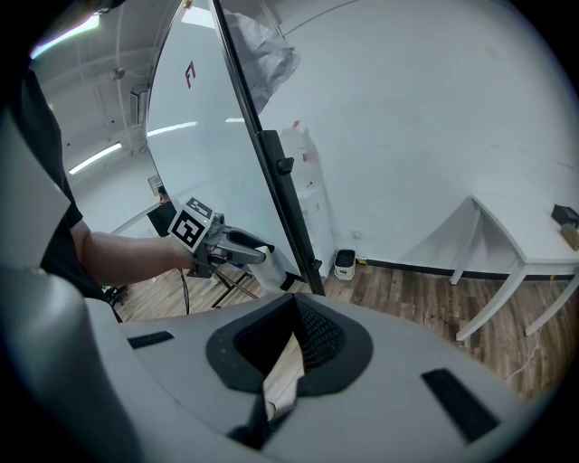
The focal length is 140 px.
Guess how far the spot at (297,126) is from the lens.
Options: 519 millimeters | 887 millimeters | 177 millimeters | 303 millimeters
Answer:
887 millimeters
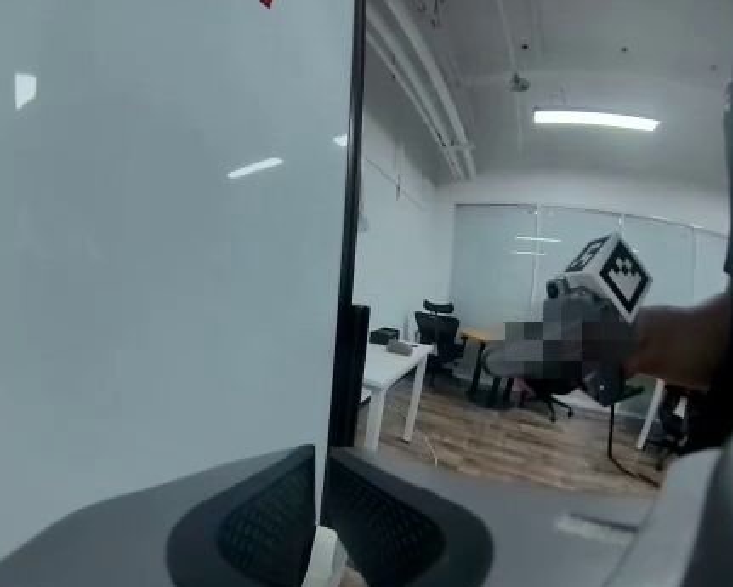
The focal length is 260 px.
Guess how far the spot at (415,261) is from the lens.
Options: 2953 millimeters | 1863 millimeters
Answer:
2953 millimeters
